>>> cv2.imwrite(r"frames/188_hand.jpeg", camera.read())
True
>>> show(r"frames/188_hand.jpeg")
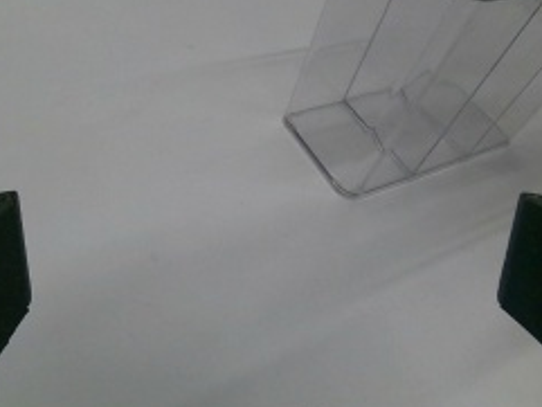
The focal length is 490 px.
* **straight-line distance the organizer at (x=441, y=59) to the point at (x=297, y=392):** 12 centimetres
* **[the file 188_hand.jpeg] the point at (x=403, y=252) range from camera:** 22 centimetres
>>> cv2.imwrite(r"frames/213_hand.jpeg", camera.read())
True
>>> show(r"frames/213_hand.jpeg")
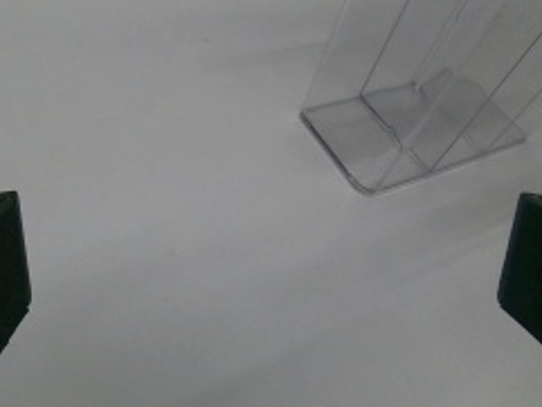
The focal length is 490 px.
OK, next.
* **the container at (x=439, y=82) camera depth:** 18 centimetres
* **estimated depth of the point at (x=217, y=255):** 19 centimetres
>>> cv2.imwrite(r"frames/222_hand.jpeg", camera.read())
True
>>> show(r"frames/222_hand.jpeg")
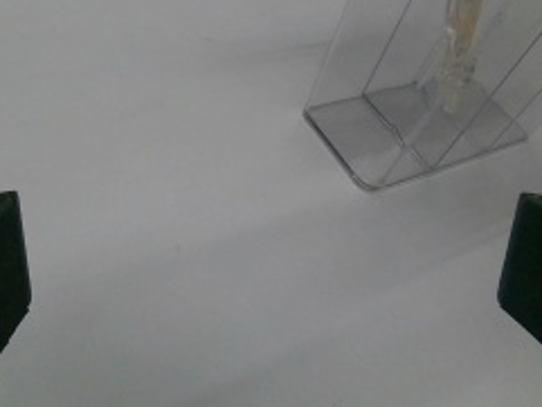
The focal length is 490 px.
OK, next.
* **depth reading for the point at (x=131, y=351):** 16 centimetres
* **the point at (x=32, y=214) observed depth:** 18 centimetres
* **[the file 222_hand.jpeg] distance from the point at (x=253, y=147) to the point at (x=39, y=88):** 10 centimetres
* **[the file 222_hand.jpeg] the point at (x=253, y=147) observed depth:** 23 centimetres
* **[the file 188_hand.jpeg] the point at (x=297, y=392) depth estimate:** 17 centimetres
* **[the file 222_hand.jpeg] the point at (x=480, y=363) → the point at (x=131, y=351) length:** 13 centimetres
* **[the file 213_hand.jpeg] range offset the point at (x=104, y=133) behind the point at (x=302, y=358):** 4 centimetres
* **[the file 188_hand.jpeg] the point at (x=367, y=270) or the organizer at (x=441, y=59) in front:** the organizer at (x=441, y=59)
